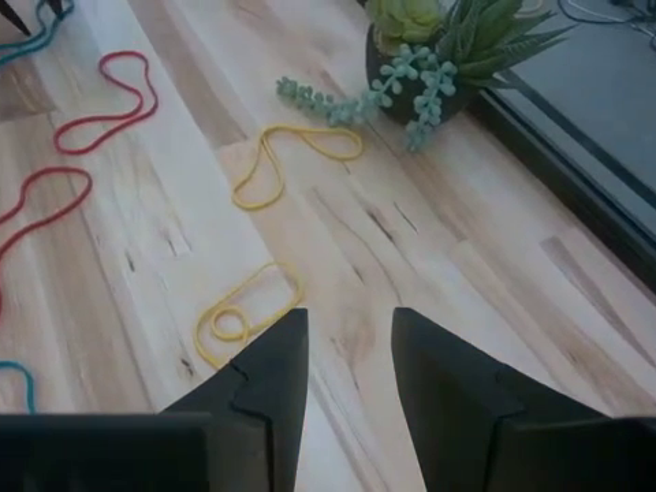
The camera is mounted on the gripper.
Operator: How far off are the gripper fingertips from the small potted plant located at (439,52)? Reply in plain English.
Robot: Distance from the claw tips to the small potted plant located at (439,52) is estimated at 26.4 cm.
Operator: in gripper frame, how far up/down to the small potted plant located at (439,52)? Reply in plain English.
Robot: The gripper's vertical error to the small potted plant located at (439,52), expressed in its own frame, is 7.5 cm up.
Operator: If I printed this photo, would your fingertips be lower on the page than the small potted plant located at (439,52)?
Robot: Yes.
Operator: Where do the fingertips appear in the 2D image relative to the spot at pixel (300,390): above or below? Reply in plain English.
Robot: In the 2D image, the fingertips are above the spot at pixel (300,390).
